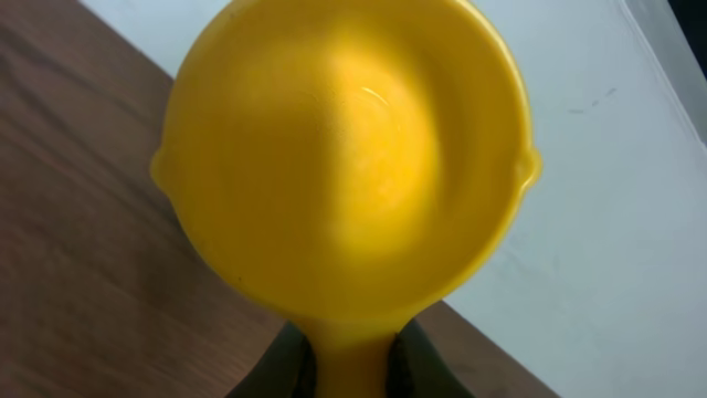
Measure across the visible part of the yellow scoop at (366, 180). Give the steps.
Physical size: about 8.4 cm
Opposite edges: (192, 49), (480, 266)
Apparent size = sqrt((480 - 192)^2 + (266 - 49)^2) = 361 px
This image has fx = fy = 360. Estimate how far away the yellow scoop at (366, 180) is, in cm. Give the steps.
Distance = focal length * physical size / apparent size = 360 * 8.4 / 361 = 8.4 cm
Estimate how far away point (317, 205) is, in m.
0.09
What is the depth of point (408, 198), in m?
0.09
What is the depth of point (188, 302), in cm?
31.3
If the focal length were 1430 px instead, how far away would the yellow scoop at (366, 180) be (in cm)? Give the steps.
Distance = focal length * physical size / apparent size = 1430 * 8.4 / 361 = 33.3 cm
